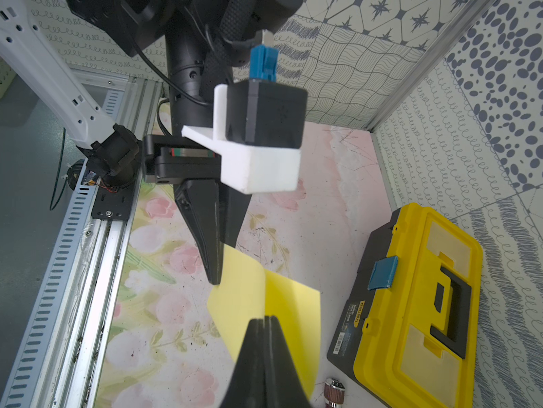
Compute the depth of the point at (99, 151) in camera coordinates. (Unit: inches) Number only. 15.3
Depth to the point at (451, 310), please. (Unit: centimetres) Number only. 43.7
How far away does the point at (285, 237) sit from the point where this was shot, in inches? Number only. 22.9
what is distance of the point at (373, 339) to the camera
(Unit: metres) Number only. 0.382
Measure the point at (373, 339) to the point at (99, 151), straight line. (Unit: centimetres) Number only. 55.6
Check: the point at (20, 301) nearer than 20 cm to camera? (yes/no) no
